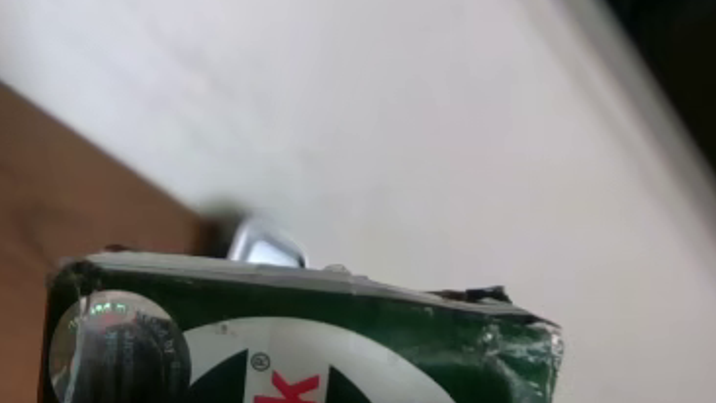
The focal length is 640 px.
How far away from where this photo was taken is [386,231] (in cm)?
63.1

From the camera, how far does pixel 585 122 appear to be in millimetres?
511

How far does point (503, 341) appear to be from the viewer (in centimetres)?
7.9

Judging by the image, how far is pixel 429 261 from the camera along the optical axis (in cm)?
66.6

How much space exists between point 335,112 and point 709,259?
1.301 ft

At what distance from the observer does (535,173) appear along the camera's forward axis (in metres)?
0.56

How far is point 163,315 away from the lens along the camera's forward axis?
0.07 m

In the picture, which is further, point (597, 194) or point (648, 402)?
point (648, 402)

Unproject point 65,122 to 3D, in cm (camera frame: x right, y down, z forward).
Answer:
(-25.5, -7.0, 53.0)

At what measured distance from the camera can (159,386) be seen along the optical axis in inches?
2.79

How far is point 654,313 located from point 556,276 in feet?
0.43

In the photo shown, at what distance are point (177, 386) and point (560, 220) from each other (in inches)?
22.43

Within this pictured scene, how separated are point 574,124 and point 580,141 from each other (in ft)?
0.07

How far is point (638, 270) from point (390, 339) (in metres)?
0.64

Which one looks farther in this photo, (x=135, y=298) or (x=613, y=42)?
(x=613, y=42)

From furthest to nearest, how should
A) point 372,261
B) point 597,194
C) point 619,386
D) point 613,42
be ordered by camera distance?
point 619,386 → point 372,261 → point 597,194 → point 613,42

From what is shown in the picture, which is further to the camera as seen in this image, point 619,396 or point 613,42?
point 619,396

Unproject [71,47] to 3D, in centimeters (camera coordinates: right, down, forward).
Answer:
(-21.9, -11.8, 46.9)

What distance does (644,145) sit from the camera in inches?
21.55

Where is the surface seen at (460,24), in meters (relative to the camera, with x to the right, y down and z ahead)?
(0.066, -0.117, 0.448)

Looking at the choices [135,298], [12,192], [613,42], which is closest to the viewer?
[135,298]

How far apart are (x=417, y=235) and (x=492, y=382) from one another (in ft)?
1.83

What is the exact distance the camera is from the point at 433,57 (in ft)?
1.54
